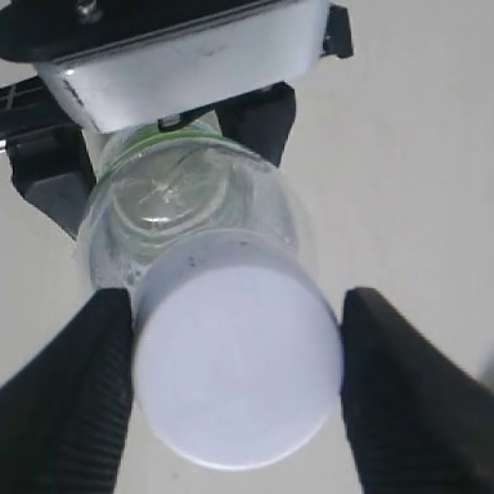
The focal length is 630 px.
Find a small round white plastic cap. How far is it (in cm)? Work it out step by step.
Position in the image: (216, 281)
Opposite edges: (135, 350), (341, 350)
Size in the image = 341 - 135 = 206 px
Actual size ≈ 3.9 cm
Depth = focal length · actual size / size in the image = 630 · 3.9 / 206 = 11.9 cm
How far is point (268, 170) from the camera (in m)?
0.180
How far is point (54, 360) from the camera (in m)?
0.090
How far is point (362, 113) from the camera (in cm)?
36.8
